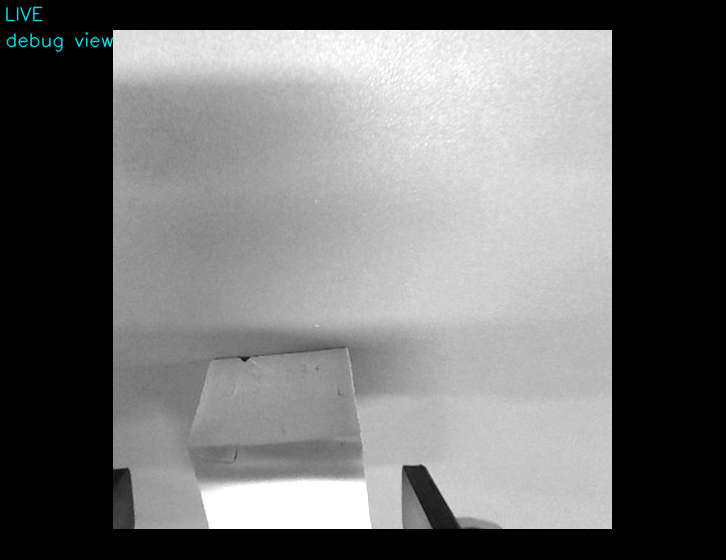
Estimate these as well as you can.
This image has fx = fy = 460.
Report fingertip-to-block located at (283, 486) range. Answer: Around 0.8 cm
